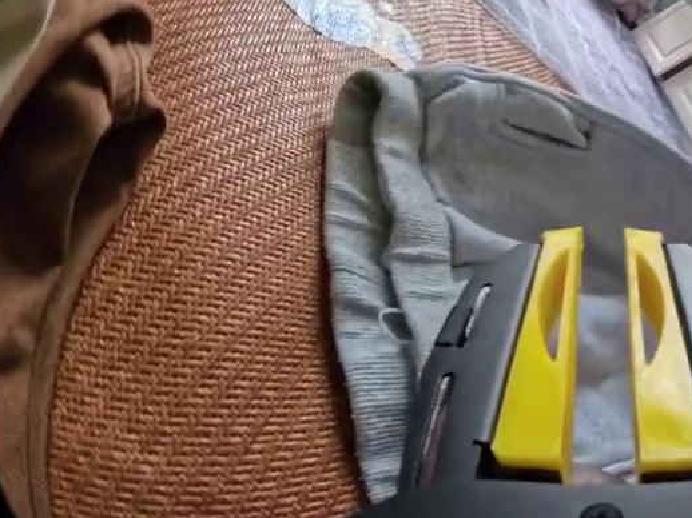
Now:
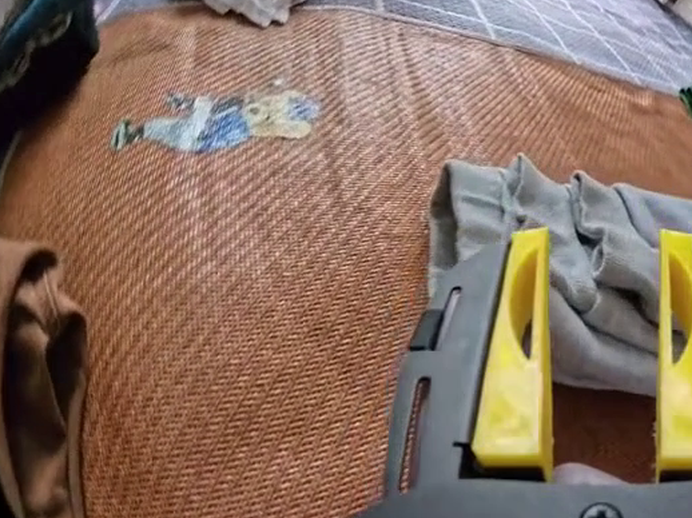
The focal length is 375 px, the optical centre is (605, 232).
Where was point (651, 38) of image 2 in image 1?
[640, 105]
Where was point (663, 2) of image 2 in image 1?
[655, 76]
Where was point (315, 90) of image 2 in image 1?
[418, 35]
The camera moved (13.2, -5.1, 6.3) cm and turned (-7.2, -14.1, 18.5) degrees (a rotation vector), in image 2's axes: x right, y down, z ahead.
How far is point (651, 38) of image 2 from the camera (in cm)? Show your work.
Match in image 1: (640, 105)
Lens distortion: too large to triangulate
Estimated depth ≈ 152.9 cm
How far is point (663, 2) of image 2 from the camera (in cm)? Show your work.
Match in image 1: (655, 76)
Lens distortion: too large to triangulate
Estimated depth ≈ 211.4 cm
